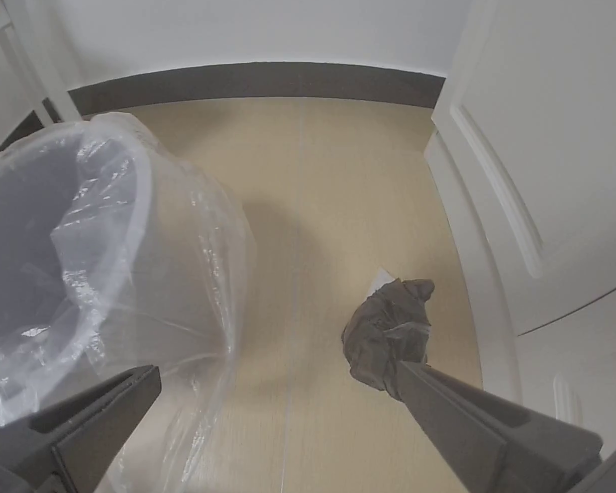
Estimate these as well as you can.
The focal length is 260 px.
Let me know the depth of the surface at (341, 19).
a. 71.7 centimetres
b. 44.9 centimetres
b.
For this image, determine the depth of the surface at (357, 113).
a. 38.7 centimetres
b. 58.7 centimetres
b.
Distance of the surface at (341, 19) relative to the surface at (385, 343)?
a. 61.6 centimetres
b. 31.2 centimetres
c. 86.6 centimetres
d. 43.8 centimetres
a.
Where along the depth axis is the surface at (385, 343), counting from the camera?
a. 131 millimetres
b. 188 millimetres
b.
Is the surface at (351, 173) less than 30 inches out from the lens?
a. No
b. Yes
b.
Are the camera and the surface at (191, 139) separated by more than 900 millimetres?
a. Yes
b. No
b.
